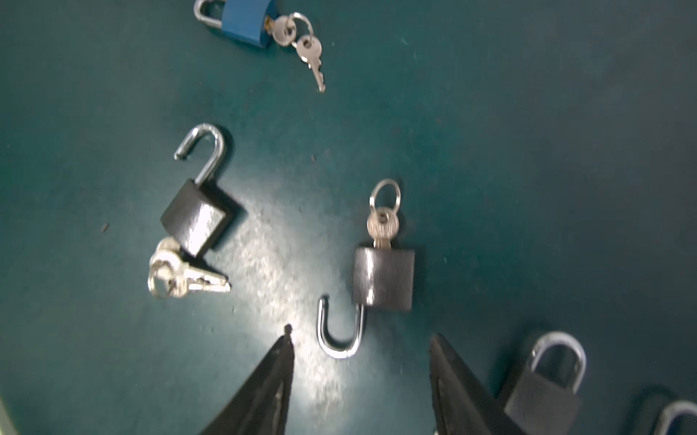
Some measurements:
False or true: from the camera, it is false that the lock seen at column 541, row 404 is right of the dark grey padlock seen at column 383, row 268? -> false
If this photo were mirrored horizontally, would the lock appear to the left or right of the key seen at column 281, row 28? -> left
